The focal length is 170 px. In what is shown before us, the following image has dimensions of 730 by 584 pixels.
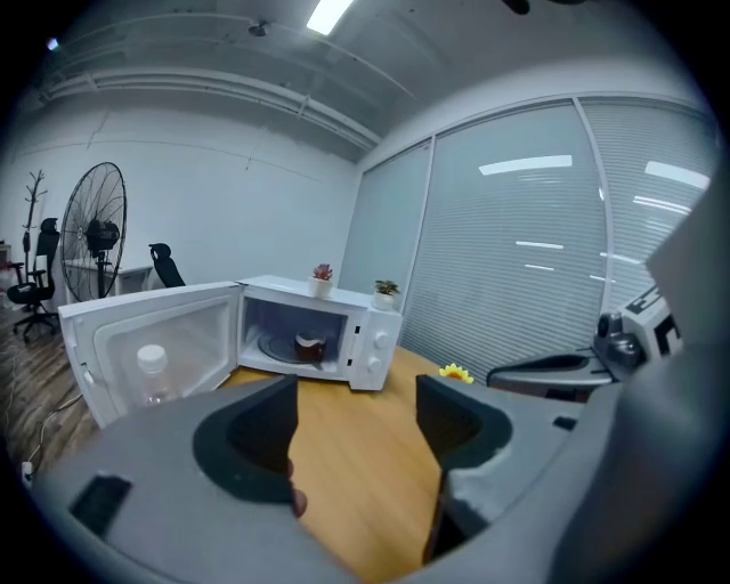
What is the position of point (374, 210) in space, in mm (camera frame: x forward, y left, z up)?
(1746, -136, 873)

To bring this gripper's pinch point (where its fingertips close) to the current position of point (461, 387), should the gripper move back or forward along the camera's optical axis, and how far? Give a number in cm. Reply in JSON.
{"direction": "back", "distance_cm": 4.8}

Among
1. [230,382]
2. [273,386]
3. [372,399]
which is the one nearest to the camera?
[273,386]

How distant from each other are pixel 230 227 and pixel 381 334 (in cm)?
201.9

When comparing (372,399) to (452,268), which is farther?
(452,268)

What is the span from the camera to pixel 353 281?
6.327ft

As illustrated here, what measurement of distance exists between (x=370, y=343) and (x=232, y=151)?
98.82 inches

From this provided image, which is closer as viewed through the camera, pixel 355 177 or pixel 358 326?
pixel 358 326

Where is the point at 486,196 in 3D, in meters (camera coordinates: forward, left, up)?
(0.815, -0.738, 0.563)

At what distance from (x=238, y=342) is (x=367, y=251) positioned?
1512 millimetres

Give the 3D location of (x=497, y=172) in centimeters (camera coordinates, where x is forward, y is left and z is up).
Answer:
(74.4, -80.8, 70.8)

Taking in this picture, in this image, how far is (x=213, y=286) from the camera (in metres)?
0.288

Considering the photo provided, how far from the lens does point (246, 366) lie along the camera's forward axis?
43.1cm

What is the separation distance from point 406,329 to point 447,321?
13.32 inches

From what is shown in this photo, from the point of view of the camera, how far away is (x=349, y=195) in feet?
7.132

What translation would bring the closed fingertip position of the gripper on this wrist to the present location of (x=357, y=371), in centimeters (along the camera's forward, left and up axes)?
(33.7, 2.0, -16.7)

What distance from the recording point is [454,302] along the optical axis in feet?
3.096

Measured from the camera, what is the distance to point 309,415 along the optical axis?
1.117 feet

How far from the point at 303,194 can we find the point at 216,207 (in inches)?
40.41

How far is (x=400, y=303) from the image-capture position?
4.224 ft

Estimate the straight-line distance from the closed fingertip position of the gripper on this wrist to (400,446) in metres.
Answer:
0.356

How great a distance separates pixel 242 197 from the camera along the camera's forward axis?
1.553 meters

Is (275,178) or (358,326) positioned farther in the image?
(275,178)

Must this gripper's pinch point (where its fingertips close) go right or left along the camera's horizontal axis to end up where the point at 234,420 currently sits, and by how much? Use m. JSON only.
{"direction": "left", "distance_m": 0.048}

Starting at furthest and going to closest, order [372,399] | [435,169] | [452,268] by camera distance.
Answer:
[435,169] → [452,268] → [372,399]

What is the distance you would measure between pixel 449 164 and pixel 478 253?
74.3 centimetres

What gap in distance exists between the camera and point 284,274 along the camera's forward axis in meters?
1.918
